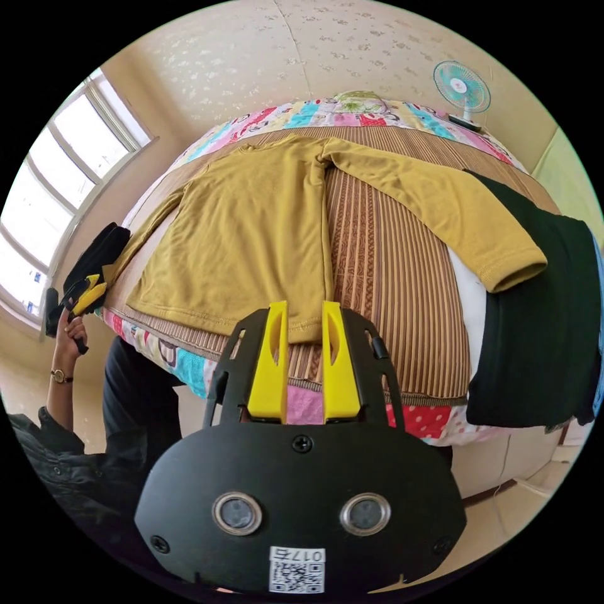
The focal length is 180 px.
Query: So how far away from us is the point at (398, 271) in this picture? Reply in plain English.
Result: I'd say 20.3 cm.
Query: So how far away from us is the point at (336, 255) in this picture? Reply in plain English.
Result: I'd say 23.1 cm.
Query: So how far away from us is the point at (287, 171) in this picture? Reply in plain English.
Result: I'd say 33.8 cm.
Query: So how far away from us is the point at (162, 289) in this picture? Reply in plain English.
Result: I'd say 28.1 cm.
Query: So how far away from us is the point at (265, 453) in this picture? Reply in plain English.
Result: I'd say 4.1 cm.
